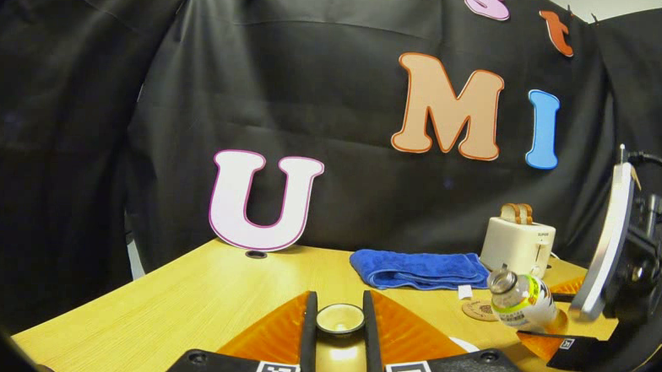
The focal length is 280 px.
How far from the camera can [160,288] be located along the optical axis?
350 millimetres

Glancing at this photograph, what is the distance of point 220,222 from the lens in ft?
2.190

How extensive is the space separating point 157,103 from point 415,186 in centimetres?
74.9

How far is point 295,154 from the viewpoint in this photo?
70.8 cm

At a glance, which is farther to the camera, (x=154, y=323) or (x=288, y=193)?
(x=288, y=193)

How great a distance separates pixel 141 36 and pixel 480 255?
1.196 metres

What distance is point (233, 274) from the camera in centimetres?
48.3

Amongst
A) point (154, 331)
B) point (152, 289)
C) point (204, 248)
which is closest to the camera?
point (154, 331)

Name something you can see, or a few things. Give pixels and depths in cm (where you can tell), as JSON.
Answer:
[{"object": "wooden table", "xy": [182, 313], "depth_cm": 29.9}, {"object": "folded blue towel", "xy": [419, 269], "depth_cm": 55.6}, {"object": "water bottle", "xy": [521, 299]}, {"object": "round coaster", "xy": [476, 310], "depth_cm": 38.4}, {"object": "white toaster", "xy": [520, 245], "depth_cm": 50.8}, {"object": "round teacup lid", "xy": [340, 320]}]

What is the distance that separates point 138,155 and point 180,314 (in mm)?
518

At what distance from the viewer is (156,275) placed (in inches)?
15.43

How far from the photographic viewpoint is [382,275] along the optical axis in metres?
0.531

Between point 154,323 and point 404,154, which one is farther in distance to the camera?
point 404,154

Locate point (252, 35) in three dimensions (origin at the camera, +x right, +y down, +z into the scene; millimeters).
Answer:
(-241, -514, 674)

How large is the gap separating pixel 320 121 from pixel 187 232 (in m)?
0.510

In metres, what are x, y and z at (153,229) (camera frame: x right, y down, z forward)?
(-0.506, 0.143, 0.643)

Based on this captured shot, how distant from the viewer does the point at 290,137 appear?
0.703 m

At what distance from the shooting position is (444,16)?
0.676m
